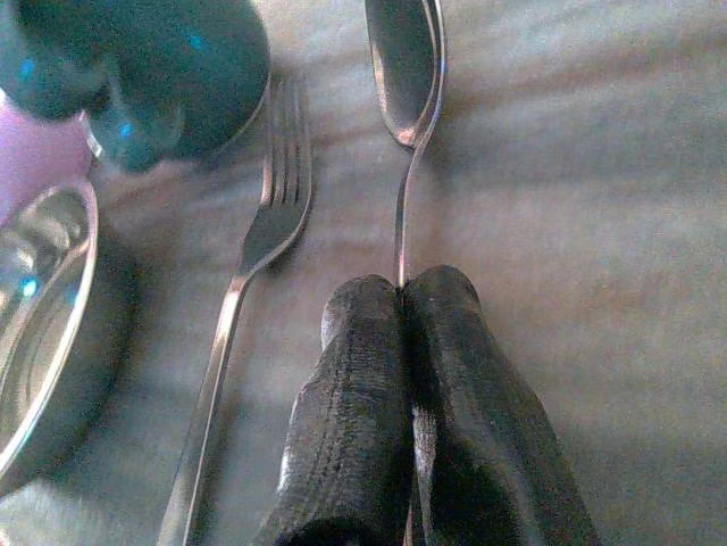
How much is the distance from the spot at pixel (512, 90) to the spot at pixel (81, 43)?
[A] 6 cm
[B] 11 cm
[B]
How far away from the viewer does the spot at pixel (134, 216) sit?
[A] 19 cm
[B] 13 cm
[A]
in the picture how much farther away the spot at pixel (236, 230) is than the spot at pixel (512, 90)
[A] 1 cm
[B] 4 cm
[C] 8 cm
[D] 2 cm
[B]
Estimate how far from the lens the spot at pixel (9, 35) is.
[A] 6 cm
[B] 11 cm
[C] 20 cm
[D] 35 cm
[B]
